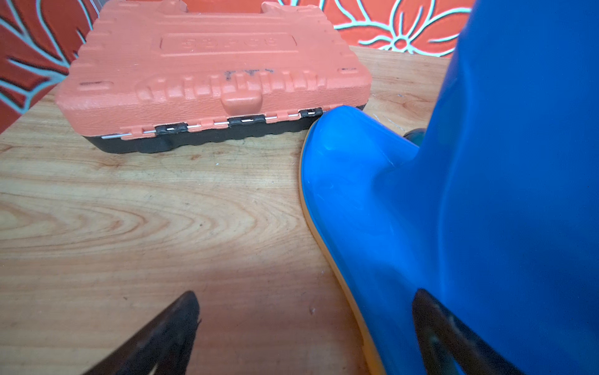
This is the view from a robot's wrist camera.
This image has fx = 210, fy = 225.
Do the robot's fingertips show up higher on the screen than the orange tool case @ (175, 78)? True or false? False.
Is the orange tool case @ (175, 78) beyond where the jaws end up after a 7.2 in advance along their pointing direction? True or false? False
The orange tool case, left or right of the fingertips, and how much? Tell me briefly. 4.1 in to the left.
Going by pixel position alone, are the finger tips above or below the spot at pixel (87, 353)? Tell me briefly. In the 2D image, the finger tips are above the spot at pixel (87, 353).
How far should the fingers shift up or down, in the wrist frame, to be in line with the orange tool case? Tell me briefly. Should be 3.2 in up.
